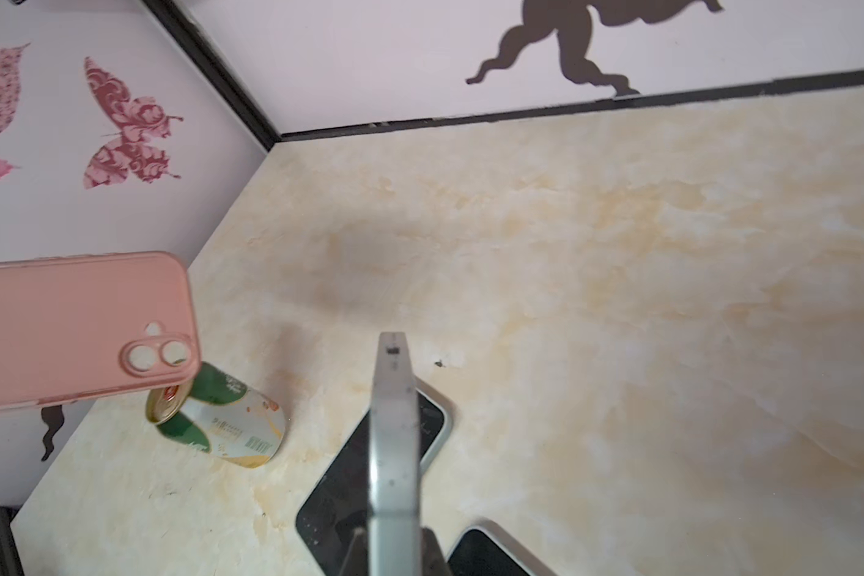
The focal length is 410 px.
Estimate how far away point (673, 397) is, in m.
0.266
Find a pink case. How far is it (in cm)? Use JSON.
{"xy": [5, 334], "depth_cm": 21.6}
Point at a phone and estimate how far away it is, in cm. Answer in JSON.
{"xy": [331, 513], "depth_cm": 33.4}
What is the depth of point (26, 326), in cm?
21.8
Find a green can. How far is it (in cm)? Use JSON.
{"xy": [209, 414], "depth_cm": 33.8}
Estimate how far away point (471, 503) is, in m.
0.295
